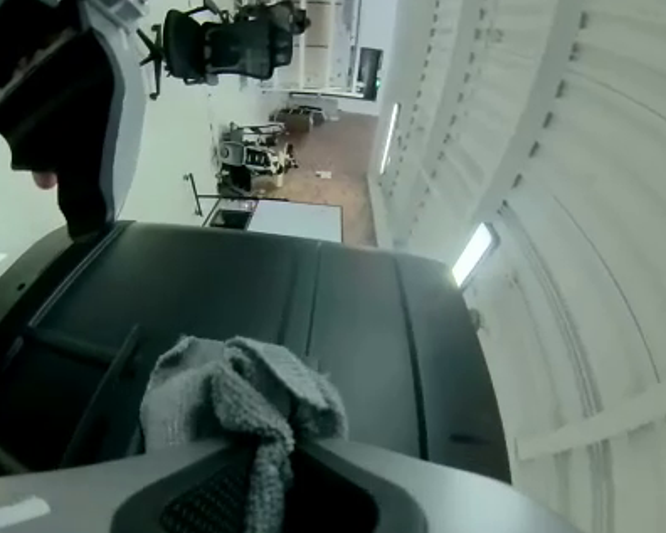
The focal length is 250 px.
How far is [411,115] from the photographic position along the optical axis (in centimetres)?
418.7

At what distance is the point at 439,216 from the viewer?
3.067 meters

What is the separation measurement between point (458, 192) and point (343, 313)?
9.506 feet

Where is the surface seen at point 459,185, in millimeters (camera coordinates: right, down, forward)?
(1372, -875, 2679)

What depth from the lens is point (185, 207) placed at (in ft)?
8.334

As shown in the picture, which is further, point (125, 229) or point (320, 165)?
point (320, 165)

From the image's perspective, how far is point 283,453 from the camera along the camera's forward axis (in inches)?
2.90

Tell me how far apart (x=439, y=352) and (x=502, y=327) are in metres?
1.915

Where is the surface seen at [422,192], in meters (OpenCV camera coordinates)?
(1.304, -1.068, 3.674)

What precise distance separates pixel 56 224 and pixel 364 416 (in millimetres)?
1820

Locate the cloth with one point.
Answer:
(234,394)

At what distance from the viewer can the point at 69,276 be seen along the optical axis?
0.236 meters

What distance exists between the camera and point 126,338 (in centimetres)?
19.5

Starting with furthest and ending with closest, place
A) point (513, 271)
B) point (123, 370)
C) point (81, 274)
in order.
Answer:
1. point (513, 271)
2. point (81, 274)
3. point (123, 370)

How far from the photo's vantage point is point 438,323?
1.025 feet

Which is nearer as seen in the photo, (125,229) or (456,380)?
(456,380)

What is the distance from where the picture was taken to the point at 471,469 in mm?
180

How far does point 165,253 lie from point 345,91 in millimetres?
4776
